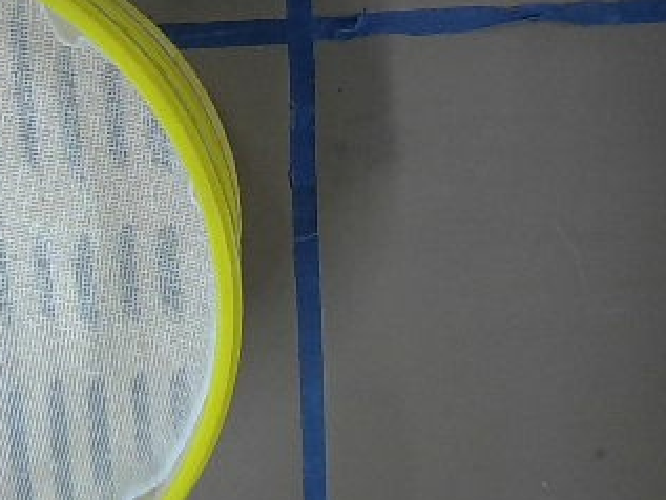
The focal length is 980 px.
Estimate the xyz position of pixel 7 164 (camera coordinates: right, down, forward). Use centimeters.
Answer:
(-10.2, -2.7, 29.9)

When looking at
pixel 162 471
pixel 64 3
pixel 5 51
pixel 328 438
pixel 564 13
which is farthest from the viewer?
pixel 328 438

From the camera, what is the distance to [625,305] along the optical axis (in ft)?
1.384

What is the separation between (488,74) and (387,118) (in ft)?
0.141

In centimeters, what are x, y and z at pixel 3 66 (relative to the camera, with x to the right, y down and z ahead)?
(-10.1, -5.7, 29.2)

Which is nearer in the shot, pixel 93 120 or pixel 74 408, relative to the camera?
pixel 93 120

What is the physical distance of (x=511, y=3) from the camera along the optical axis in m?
0.387

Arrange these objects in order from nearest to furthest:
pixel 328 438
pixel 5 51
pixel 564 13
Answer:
pixel 5 51
pixel 564 13
pixel 328 438

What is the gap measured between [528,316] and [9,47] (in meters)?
0.239

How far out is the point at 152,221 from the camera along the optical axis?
30.6 centimetres

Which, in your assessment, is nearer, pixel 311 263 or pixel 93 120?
pixel 93 120

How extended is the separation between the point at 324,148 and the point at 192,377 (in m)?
0.121

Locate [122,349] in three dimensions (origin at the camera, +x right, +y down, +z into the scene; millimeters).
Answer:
(-68, 33, 315)

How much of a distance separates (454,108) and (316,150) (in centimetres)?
5.7

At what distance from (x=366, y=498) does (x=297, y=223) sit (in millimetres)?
127

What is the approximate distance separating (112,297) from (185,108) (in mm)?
69

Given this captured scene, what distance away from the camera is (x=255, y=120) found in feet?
1.273

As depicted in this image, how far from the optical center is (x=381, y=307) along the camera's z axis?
1.352 feet

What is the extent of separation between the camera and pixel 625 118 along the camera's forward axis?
403mm

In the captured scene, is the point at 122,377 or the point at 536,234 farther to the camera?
the point at 536,234

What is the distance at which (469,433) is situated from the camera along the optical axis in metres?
0.429

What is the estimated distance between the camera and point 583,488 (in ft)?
1.445

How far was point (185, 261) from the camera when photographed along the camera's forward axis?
0.309m
